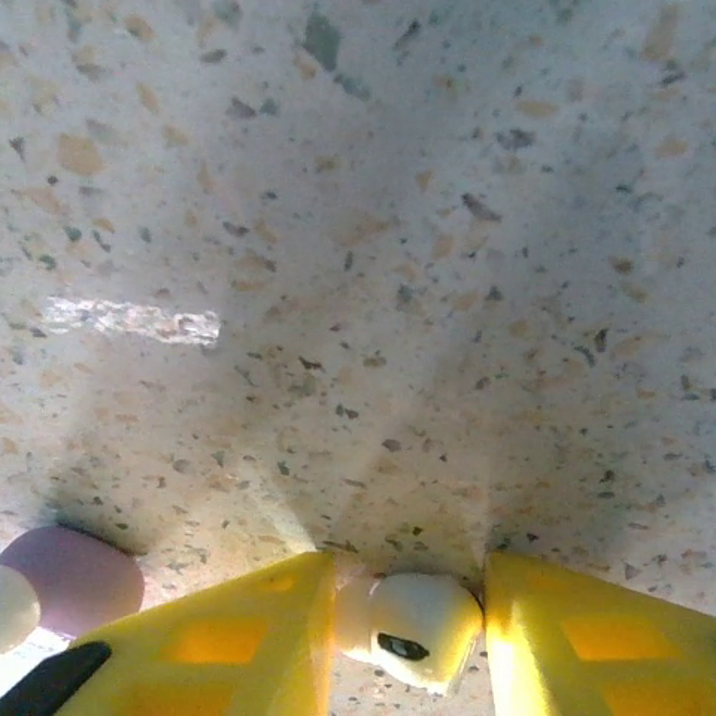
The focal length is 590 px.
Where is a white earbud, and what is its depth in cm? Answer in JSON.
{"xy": [421, 631], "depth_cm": 8.4}
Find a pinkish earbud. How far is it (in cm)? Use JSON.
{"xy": [67, 579], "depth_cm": 8.3}
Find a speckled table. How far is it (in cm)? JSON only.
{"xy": [518, 269], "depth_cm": 6.2}
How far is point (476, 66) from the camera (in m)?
0.051
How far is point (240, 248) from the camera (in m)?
0.062
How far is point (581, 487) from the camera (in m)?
0.080
